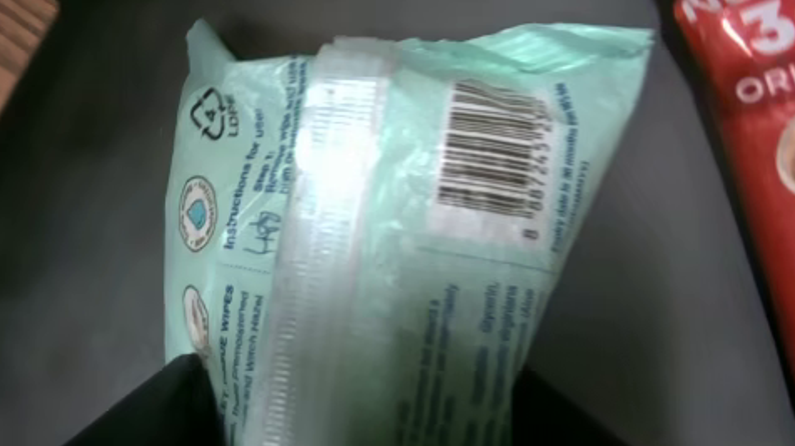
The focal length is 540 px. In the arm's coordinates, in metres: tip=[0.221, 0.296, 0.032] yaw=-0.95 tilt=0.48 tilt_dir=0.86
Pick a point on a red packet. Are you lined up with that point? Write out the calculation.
Red packet: at (774, 15)
Where the gripper would land: (345, 383)
Offset right in the picture: about 0.074 m
Offset up in the picture: about 0.065 m
Picture right, in the arm's axes = (cos(yaw), sin(yaw)) = (cos(-0.95), sin(-0.95)) = (0.582, -0.813)
Picture up, in the arm's axes = (-sin(yaw), cos(yaw)) = (0.813, 0.582)
Move = offset right * picture right + offset up * picture up = 0.074 * (0.582, -0.813) + 0.065 * (0.813, 0.582) = (0.096, -0.022) m
Target = tip + move = (0.221, 0.296) + (0.096, -0.022) = (0.317, 0.274) m
Length of the move = sqrt(0.096^2 + (-0.022)^2) = 0.098 m
Lined up (within 0.02 m)? 0.098 >= 0.02, so no
